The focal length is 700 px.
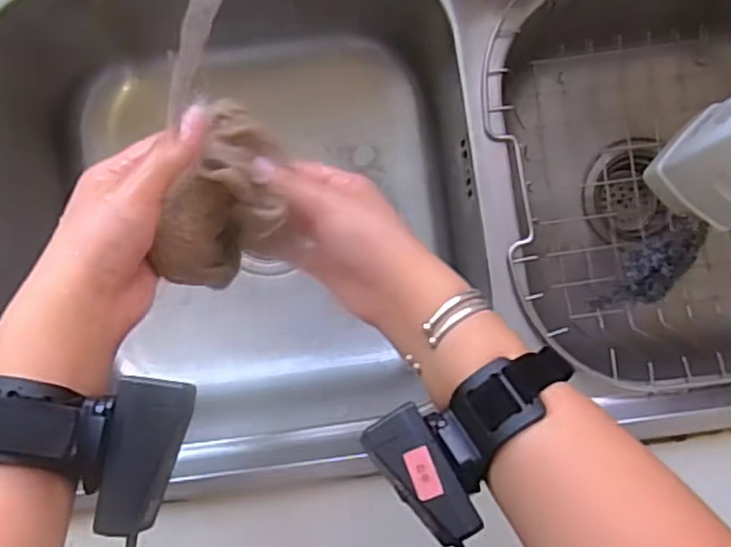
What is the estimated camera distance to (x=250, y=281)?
2.275 ft

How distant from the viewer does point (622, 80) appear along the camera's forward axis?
29.12 inches

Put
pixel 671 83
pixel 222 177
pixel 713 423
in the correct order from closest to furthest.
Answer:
pixel 222 177
pixel 713 423
pixel 671 83

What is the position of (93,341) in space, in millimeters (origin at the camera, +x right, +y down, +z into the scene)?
(-129, 32, 337)

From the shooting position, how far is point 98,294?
0.339 metres

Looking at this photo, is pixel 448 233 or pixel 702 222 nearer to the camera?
pixel 702 222

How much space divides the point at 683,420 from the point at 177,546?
0.356 metres

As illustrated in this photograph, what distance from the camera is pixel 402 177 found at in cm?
65.8

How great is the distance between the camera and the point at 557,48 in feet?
1.914

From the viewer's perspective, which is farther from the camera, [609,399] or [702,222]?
[702,222]

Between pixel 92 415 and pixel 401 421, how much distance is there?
14.6 cm

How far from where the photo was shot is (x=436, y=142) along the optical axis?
637mm

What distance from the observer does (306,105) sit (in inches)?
26.11

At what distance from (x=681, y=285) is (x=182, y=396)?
43.3 centimetres

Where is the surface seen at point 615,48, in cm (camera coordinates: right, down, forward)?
(21.6, -19.4, 59.4)

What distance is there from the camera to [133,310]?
1.201 feet

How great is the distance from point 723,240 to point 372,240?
1.172 feet

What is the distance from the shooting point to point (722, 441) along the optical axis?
47.4 centimetres

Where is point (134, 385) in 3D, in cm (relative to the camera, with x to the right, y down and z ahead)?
(-10.6, 5.1, 32.6)

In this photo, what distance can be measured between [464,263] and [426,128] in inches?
5.08

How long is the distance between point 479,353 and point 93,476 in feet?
0.625

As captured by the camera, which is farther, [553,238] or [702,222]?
[553,238]

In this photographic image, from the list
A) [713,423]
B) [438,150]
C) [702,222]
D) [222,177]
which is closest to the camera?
[222,177]
